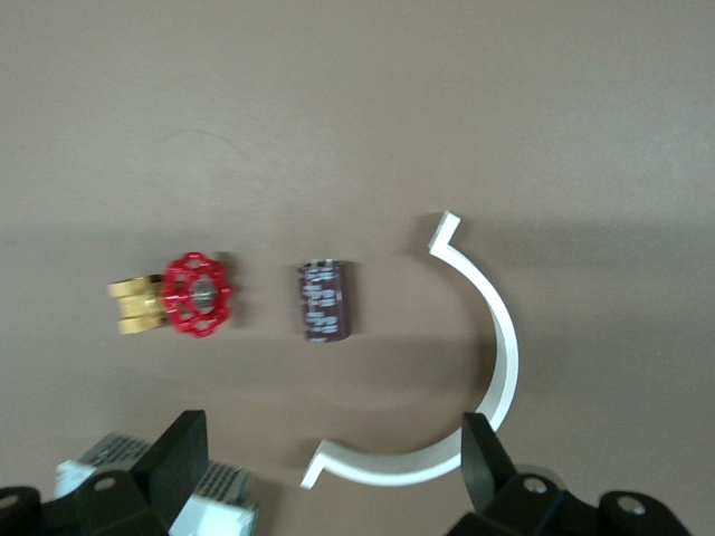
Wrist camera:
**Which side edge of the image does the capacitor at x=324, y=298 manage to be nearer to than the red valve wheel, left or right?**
Right

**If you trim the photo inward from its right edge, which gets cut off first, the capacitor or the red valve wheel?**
The capacitor

